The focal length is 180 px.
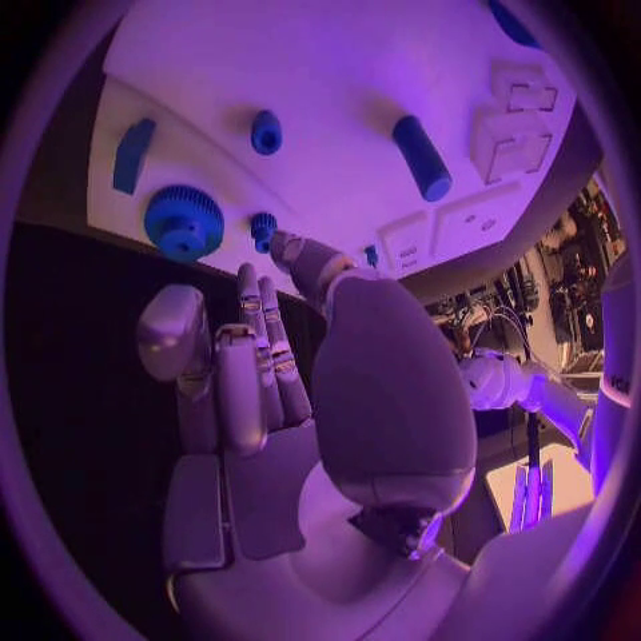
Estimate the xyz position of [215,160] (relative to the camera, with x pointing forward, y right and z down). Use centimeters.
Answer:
(7.8, -5.7, -7.3)

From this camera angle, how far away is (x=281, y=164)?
85 millimetres

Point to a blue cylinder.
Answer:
(419, 156)

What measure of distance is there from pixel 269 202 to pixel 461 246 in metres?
0.28

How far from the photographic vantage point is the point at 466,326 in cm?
112.2

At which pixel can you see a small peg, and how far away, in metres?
(266,130), 0.054 metres

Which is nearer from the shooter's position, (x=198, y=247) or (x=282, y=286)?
(x=198, y=247)

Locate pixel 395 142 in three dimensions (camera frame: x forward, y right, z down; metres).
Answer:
(0.073, 0.043, -0.077)

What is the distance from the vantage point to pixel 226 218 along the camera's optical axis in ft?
0.40

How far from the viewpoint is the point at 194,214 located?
9.4 cm

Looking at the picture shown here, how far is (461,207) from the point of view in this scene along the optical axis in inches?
5.33

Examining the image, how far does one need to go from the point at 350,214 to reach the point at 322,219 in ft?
0.08

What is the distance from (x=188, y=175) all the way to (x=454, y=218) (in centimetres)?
24.0

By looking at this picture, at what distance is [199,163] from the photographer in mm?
75

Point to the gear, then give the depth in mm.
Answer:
(183, 221), 92 mm

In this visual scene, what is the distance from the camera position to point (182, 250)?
109mm

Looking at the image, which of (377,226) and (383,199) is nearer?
(383,199)

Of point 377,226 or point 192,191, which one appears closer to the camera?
point 192,191

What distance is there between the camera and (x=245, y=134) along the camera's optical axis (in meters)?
0.06

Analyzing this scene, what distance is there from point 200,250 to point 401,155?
14.8 centimetres
